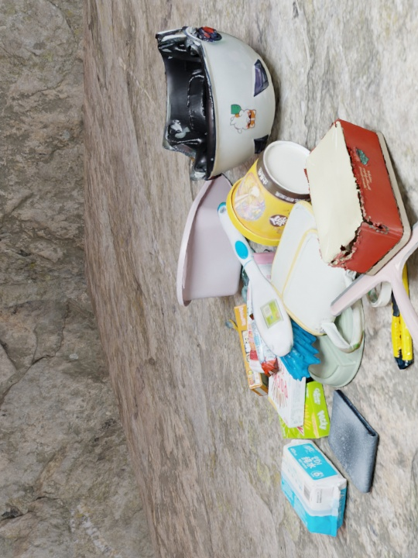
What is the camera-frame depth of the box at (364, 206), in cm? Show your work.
Opposite edges: (342, 119), (370, 274)
Physical size across the view ≈ 17.8 cm
Size in the image = √((370 − 342)² + (274 − 119)²) = 158 px
Focal length ≈ 710 px
Depth = focal length × physical size ÷ size in the image = 710 × 17.8 ÷ 158 = 80.0 cm
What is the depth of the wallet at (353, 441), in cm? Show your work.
Opposite edges: (335, 390), (369, 491)
Physical size across the view ≈ 15.0 cm
Size in the image = √((369 − 335)² + (491 − 390)²) = 107 px
Depth = focal length × physical size ÷ size in the image = 710 × 15.0 ÷ 107 = 99.5 cm
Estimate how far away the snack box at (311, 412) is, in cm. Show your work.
Opposite edges: (310, 379), (310, 439)
Physical size across the view ≈ 9.6 cm
Size in the image = 439 − 379 = 60 px
Depth = focal length × physical size ÷ size in the image = 710 × 9.6 ÷ 60 = 113.6 cm
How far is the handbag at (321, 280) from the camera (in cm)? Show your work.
Opposite edges: (286, 222), (358, 347)
Physical size across the view ≈ 18.5 cm
Size in the image = √((358 − 286)² + (347 − 222)²) = 144 px
Depth = focal length × physical size ÷ size in the image = 710 × 18.5 ÷ 144 = 91.2 cm
